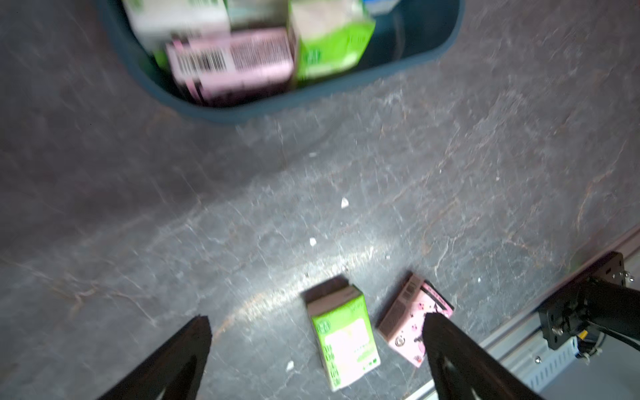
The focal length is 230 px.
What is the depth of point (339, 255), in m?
0.23
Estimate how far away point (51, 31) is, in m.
0.15
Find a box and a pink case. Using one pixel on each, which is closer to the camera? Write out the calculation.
Box: at (338, 314), depth: about 20.2 cm
Pink case: at (227, 68), depth: about 13.8 cm
Depths: 13.8 < 20.2
Closer to the camera: pink case
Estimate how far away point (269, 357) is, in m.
0.21
